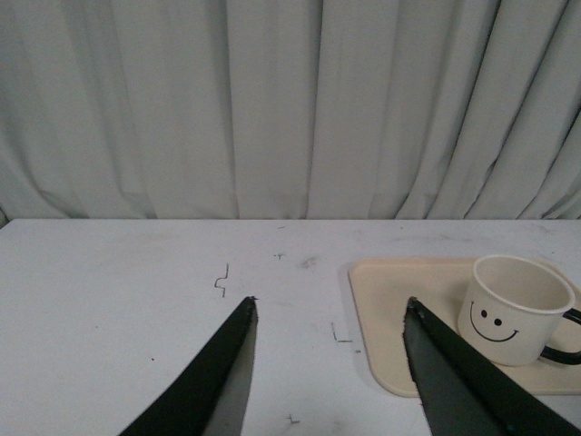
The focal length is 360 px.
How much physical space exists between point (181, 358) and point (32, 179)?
416 millimetres

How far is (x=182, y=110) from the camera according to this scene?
0.509 meters

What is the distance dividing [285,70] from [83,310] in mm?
401

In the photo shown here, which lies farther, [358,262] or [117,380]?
[358,262]

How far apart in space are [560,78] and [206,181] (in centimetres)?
52.7

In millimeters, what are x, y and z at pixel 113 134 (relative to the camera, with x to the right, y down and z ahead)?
(-263, -131, 535)

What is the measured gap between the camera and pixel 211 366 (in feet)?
0.234

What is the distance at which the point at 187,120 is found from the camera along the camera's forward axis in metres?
0.519

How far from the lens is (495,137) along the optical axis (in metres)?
0.540

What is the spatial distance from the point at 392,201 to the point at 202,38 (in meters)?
0.383

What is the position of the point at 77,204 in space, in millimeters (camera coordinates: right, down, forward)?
(-363, -32, 614)

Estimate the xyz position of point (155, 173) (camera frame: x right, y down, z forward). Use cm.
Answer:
(-21.1, -7.9, 56.8)

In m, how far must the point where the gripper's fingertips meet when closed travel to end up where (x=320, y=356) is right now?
0.317

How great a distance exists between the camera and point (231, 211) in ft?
2.053

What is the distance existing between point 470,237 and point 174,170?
1.628 feet

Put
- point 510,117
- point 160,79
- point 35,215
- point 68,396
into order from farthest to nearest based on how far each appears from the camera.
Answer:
point 35,215
point 510,117
point 160,79
point 68,396

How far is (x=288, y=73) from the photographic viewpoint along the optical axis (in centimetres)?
48.0

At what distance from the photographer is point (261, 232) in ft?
1.989

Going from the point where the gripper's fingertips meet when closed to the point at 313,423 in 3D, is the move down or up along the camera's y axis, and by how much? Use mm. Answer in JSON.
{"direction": "down", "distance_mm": 161}

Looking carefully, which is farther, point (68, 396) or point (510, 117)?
point (510, 117)

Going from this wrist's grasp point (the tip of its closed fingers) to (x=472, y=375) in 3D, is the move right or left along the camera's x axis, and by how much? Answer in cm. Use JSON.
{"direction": "right", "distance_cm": 2.7}

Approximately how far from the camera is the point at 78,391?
0.352 metres

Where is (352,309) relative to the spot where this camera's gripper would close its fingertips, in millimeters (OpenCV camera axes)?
(70, 87, 355)

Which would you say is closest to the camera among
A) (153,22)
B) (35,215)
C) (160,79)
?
(153,22)

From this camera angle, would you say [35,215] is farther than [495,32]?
Yes

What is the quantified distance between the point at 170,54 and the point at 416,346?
1.604 feet

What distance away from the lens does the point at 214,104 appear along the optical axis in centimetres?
50.9
